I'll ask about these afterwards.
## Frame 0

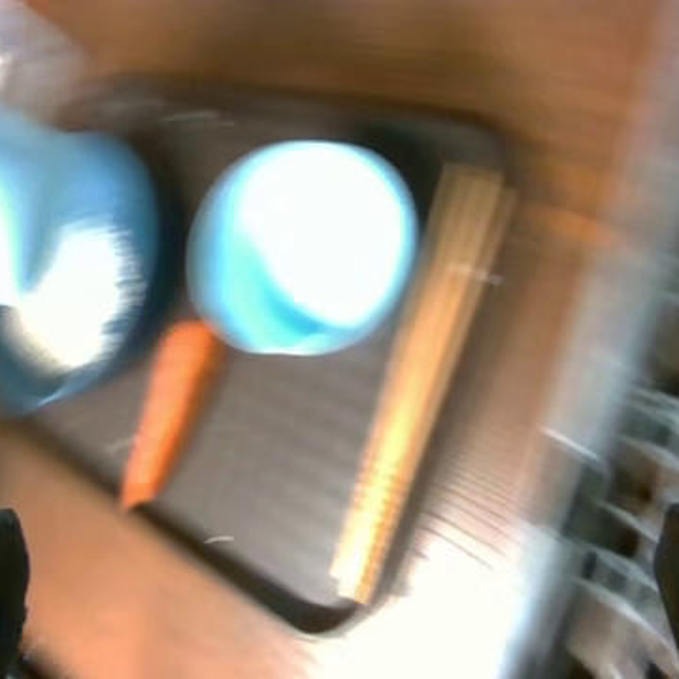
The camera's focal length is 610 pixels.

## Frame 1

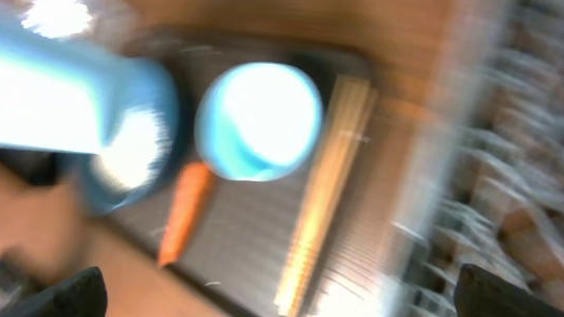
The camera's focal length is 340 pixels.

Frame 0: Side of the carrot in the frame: left.
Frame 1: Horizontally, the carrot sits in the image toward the left.
